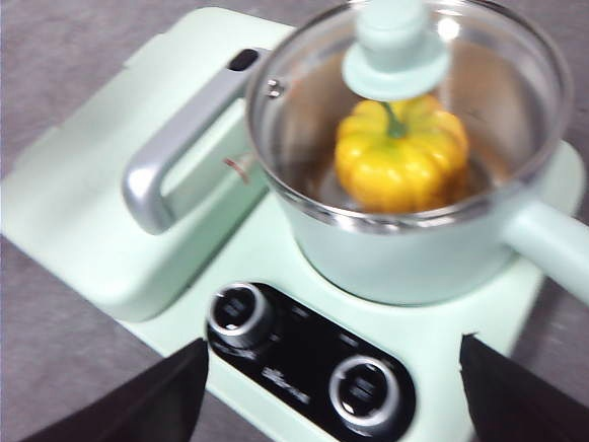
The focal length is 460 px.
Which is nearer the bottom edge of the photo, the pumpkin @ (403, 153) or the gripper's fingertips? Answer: the gripper's fingertips
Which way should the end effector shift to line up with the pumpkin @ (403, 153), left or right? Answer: right
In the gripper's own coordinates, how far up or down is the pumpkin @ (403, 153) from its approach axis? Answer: up: 2.5 centimetres
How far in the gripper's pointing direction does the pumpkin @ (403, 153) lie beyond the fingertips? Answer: about 15.6 centimetres
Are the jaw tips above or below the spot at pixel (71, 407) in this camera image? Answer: above
